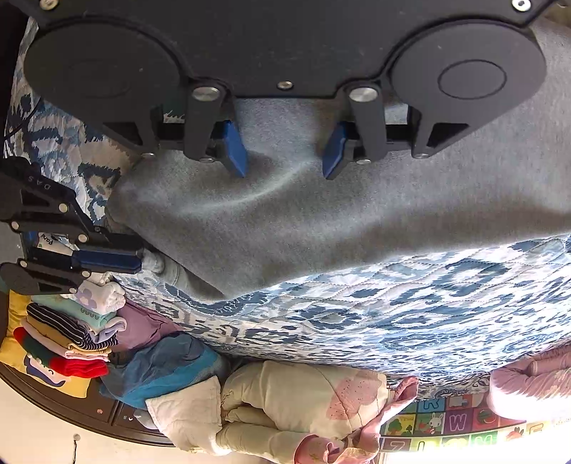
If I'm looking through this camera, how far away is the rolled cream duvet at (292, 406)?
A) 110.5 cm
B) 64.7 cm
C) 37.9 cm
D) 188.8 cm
B
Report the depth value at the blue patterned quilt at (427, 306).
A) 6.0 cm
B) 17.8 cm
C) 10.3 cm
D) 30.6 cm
D
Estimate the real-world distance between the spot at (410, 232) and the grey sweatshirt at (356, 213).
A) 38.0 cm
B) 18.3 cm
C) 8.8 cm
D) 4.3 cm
D
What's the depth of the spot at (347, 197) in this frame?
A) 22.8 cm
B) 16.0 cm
B
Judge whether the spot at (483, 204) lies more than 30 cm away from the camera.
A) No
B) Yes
A
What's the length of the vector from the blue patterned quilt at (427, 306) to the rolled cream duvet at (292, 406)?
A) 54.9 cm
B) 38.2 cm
A
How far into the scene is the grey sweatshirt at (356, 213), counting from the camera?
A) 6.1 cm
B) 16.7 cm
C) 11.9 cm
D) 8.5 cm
B
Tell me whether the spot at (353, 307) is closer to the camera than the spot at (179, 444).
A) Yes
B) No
A
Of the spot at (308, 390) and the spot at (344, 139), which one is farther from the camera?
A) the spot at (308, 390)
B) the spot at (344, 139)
A
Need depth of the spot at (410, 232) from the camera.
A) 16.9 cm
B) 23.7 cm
A
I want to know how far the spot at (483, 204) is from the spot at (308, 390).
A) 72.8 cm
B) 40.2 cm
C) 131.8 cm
A
